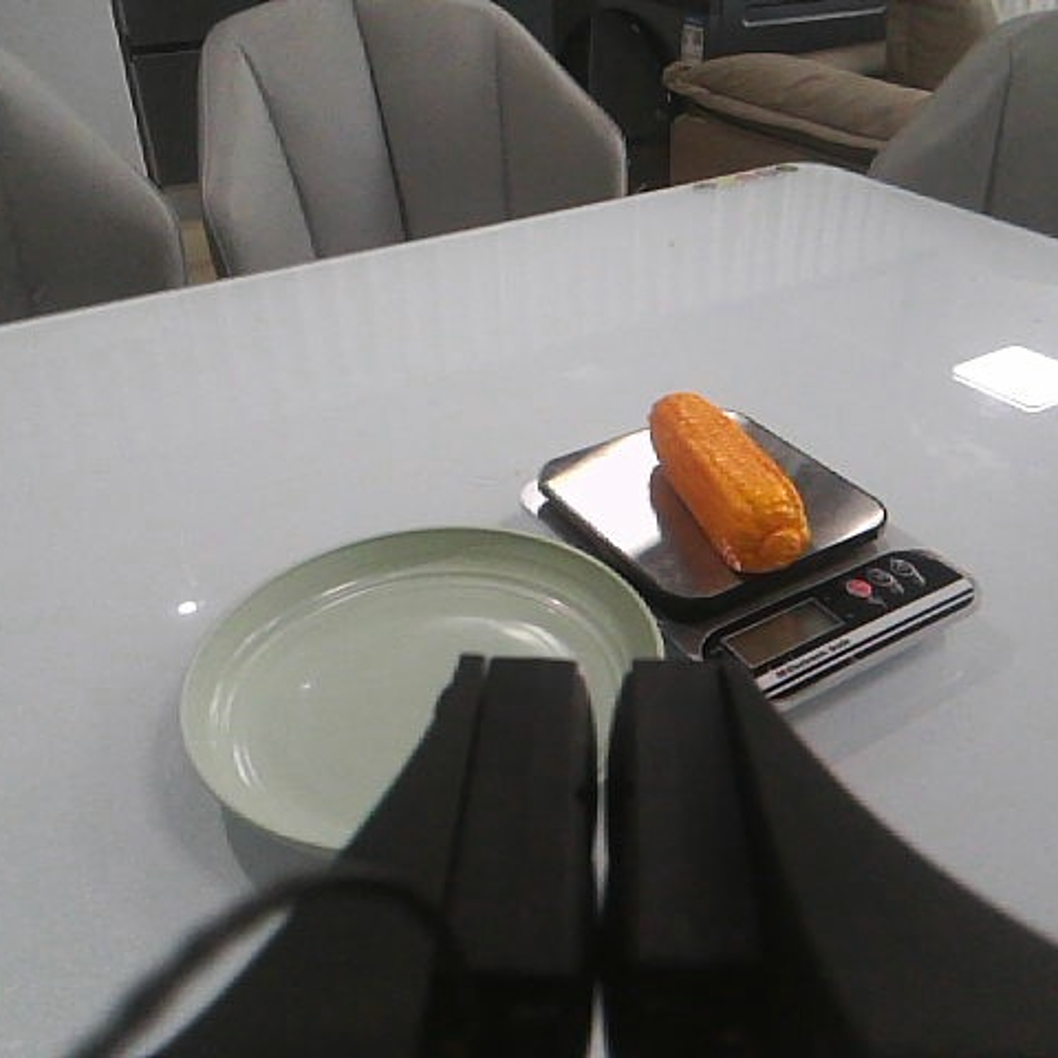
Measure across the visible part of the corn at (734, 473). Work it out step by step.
Actual size ≈ 4.4 cm
Opposite edges: (688, 507), (765, 452)
Size in the image = √((765 - 688)² + (507 - 452)²) = 95 px
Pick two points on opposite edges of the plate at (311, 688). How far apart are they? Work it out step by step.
Actual size ≈ 19.4 cm
Opposite edges: (191, 754), (629, 586)
Size in the image = √((629 - 191)² + (754 - 586)²) = 469 px
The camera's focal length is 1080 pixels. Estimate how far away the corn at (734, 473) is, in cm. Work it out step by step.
Depth = focal length × actual size / size in the image = 1080 × 4.4 / 95 = 50.0 cm
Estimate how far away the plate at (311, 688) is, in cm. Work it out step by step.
Depth = focal length × actual size / size in the image = 1080 × 19.4 / 469 = 44.7 cm
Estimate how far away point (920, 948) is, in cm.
6.6
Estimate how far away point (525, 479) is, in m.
0.632
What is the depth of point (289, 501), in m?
0.612
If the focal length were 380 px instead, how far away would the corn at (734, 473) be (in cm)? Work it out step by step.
Depth = focal length × actual size / size in the image = 380 × 4.4 / 95 = 17.6 cm
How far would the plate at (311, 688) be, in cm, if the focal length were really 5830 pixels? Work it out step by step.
Depth = focal length × actual size / size in the image = 5830 × 19.4 / 469 = 241.2 cm
